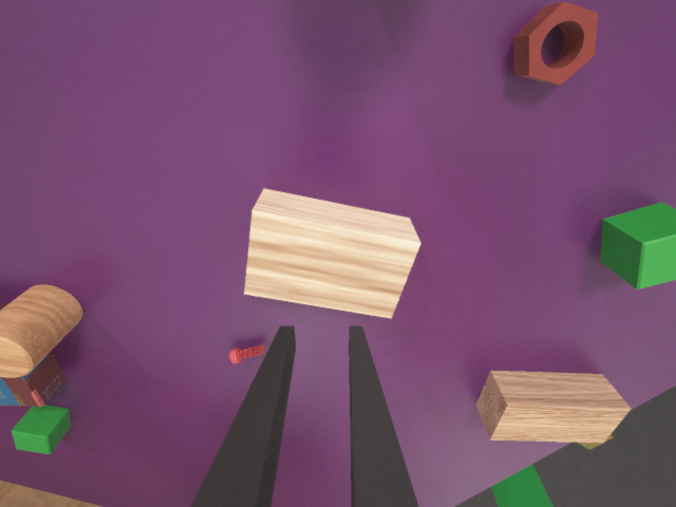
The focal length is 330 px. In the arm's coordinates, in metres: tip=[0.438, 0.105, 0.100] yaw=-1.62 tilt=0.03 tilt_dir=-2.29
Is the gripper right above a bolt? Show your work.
Bolt: pixel (245, 353)
Going straight down, the gripper lands at: (325, 269)
Gap right in the picture ~ -0.073 m
Gap up in the picture ~ -0.106 m
Picture right, in the arm's axes = (cos(yaw), sin(yaw)) = (cos(-1.62), sin(-1.62)) = (-0.049, -0.999)
Picture up, in the arm's axes = (-sin(yaw), cos(yaw)) = (0.999, -0.049)
Move = gap right * picture right + gap up * picture up = -0.073 * (-0.049, -0.999) + (-0.106) * (0.999, -0.049) = (-0.102, 0.078) m
Goal = tip + move = (0.438, 0.105) + (-0.102, 0.078) = (0.336, 0.183) m
Distance to move = sqrt((-0.102)**2 + 0.078**2) = 0.128 m
Lined up (within 0.02 m)? 0.128 >= 0.02, so no
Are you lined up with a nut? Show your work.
Nut: pixel (571, 49)
Going straight down, the gripper lands at: (325, 269)
Gap right in the picture ~ 0.131 m
Gap up in the picture ~ 0.119 m
Picture right, in the arm's axes = (cos(yaw), sin(yaw)) = (cos(-1.62), sin(-1.62)) = (-0.049, -0.999)
Picture up, in the arm's axes = (-sin(yaw), cos(yaw)) = (0.999, -0.049)
Move = gap right * picture right + gap up * picture up = 0.131 * (-0.049, -0.999) + 0.119 * (0.999, -0.049) = (0.112, -0.137) m
Goal = tip + move = (0.438, 0.105) + (0.112, -0.137) = (0.550, -0.032) m
Distance to move = sqrt(0.112**2 + (-0.137)**2) = 0.177 m
Lined up (within 0.02 m)? 0.177 >= 0.02, so no
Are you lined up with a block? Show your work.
Block: pixel (329, 254)
Going straight down, the gripper lands at: (325, 269)
Gap right in the picture ~ 0.002 m
Gap up in the picture ~ 0.011 m
Picture right, in the arm's axes = (cos(yaw), sin(yaw)) = (cos(-1.62), sin(-1.62)) = (-0.049, -0.999)
Picture up, in the arm's axes = (-sin(yaw), cos(yaw)) = (0.999, -0.049)
Move = gap right * picture right + gap up * picture up = 0.002 * (-0.049, -0.999) + 0.011 * (0.999, -0.049) = (0.011, -0.003) m
Goal = tip + move = (0.438, 0.105) + (0.011, -0.003) = (0.449, 0.102) m
Distance to move = sqrt(0.011**2 + (-0.003)**2) = 0.011 m
Lined up (within 0.02 m)? 0.011 < 0.02, so yes
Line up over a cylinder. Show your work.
Cylinder: pixel (35, 327)
Going straight down, the gripper lands at: (325, 269)
Gap right in the picture ~ -0.204 m
Gap up in the picture ~ -0.047 m
Picture right, in the arm's axes = (cos(yaw), sin(yaw)) = (cos(-1.62), sin(-1.62)) = (-0.049, -0.999)
Picture up, in the arm's axes = (-sin(yaw), cos(yaw)) = (0.999, -0.049)
Move = gap right * picture right + gap up * picture up = -0.204 * (-0.049, -0.999) + (-0.047) * (0.999, -0.049) = (-0.037, 0.206) m
Goal = tip + move = (0.438, 0.105) + (-0.037, 0.206) = (0.401, 0.311) m
Distance to move = sqrt((-0.037)**2 + 0.206**2) = 0.209 m
Already lined up (within 0.02 m)? 0.209 >= 0.02, so no
